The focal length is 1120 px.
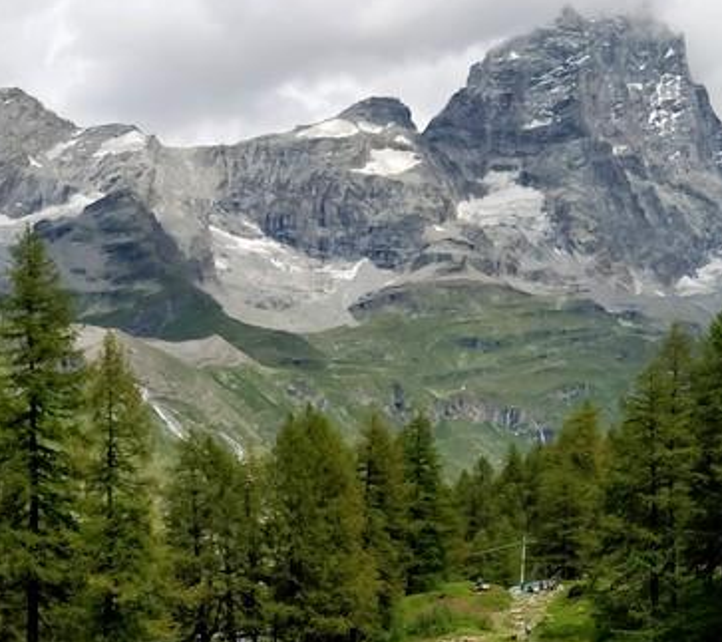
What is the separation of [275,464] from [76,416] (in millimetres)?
17454

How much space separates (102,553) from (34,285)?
14.8 meters

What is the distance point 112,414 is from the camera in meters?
48.9

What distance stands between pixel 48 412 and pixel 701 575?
3326cm

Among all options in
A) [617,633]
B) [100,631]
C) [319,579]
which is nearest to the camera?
[100,631]

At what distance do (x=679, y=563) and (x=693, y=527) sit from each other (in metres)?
2.99

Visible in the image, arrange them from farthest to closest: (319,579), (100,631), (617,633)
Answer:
(319,579), (617,633), (100,631)

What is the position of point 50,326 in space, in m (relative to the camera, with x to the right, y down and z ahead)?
(-15.29, 0.28, 54.63)

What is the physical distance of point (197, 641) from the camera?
71.7m

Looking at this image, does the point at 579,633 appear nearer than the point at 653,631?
No

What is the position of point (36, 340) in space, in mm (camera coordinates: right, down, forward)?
(-15803, 947, 53924)

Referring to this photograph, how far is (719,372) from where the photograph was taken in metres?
54.4

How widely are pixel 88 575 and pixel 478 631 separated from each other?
33219 mm

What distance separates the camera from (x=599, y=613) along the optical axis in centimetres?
6187

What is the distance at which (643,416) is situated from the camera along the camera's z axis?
58776mm

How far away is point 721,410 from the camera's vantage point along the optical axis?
50.0 metres

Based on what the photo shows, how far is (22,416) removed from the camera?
5297 centimetres

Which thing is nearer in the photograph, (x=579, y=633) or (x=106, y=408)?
(x=106, y=408)

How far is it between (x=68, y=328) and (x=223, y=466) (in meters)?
15.5

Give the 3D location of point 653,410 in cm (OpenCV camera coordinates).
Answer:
(1494, 468, 5885)

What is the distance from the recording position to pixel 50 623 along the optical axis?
51873 millimetres

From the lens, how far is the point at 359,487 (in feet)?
246

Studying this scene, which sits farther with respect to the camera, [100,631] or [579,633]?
[579,633]
